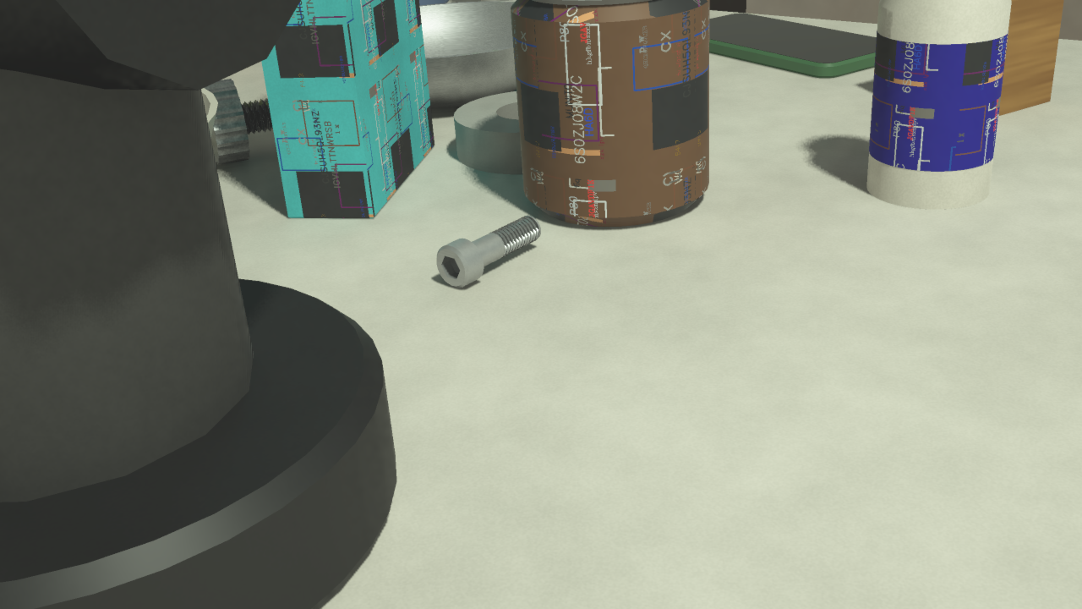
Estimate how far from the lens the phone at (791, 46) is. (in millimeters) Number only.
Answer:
636
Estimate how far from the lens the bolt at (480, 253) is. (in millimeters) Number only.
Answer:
379
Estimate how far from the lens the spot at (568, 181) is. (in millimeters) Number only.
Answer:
416
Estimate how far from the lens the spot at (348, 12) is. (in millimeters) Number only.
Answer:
416
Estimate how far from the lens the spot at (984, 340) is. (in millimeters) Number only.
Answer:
325
